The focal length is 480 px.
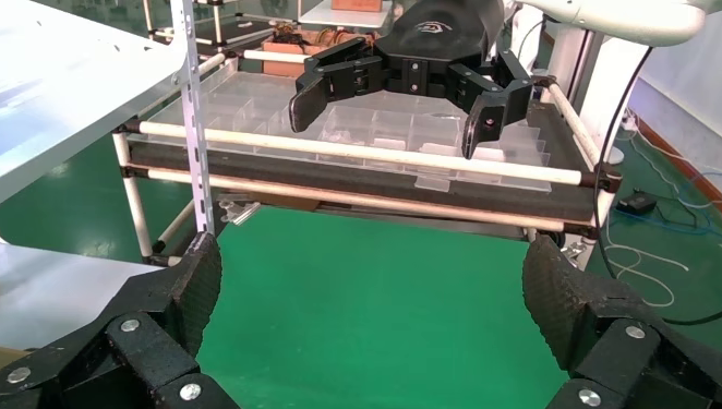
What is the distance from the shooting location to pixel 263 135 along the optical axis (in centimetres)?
100.6

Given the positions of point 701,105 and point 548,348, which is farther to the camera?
point 701,105

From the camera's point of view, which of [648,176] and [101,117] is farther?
[648,176]

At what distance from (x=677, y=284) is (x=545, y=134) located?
126.7cm

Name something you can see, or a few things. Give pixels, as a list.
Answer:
- clear compartment case [397,131]

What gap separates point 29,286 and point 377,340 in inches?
25.04

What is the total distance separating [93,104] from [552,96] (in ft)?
4.097

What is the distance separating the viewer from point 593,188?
93.8 cm

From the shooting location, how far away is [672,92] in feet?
9.863

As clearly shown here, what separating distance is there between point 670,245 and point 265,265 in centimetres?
214.6

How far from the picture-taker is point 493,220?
0.977 m

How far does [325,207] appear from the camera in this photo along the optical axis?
3.458 ft

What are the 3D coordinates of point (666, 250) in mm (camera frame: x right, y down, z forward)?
(1386, 209, 2164)

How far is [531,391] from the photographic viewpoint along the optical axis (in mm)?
561

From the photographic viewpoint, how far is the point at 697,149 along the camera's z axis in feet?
8.842

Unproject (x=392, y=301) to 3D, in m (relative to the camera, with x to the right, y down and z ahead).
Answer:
(0.044, 0.139, 0.674)

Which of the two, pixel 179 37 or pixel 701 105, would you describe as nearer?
pixel 179 37

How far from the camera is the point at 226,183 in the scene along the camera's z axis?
3.452ft
